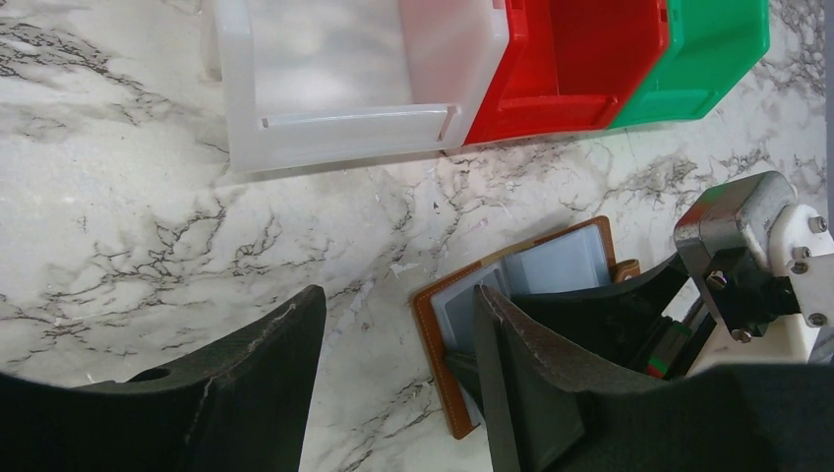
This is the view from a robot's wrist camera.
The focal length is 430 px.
Along the approach axis only, how far from the fingertips to the green bin near (719, 31)? [mm] A rough figure will do. Answer: About 239 millimetres, forward only.
Along the approach axis only, how far from the fingertips to the red bin near (586, 48)? [mm] A rough figure will do. Answer: About 197 millimetres, forward only.
How far left or right of the fingertips is the red bin near (586, 48)? [mm] A rough figure will do. Answer: I'd say 119 millimetres to the right.
